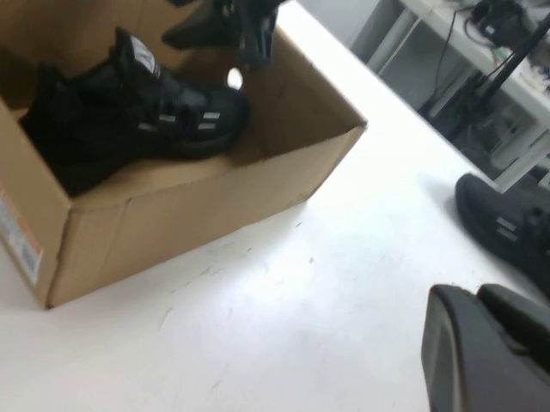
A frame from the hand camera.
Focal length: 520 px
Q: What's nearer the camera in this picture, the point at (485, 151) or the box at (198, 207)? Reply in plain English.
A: Comparing the point at (485, 151) with the box at (198, 207), the nearer to the camera is the box at (198, 207).
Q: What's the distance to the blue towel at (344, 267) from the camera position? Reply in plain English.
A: I don't see a blue towel.
